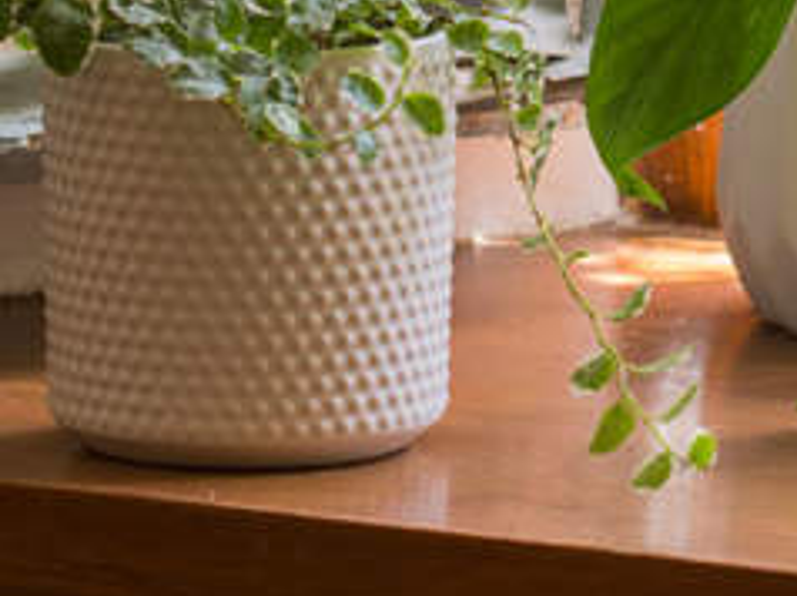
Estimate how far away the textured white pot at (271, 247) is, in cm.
173.5
